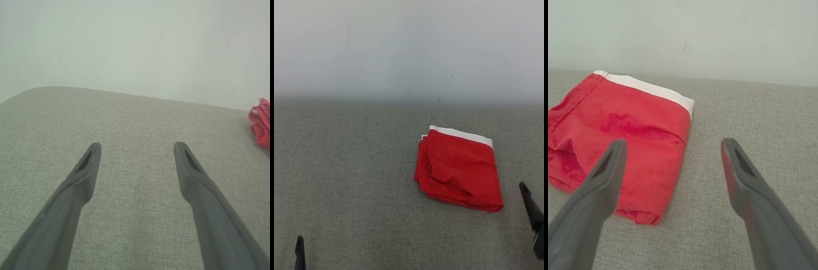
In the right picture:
[request] Give me the depth of the garment at [614, 122]. [inches] A rough figure will do. Tell me briefly.
[reply] 10 inches.
[request] How far into the scene is pixel [622, 153], counting from the camera (inches)? A rough figure will do. Tell me briefly.
[reply] 4 inches from the camera.
[request] Which is nearest the camera out of pixel [738, 122] and pixel [678, 207]? Tell me briefly.
[reply] Pixel [678, 207], by the look of it.
[request] In terms of distance from the camera, does pixel [645, 14] exceed pixel [659, 214]? Reply YES or NO.
[reply] YES
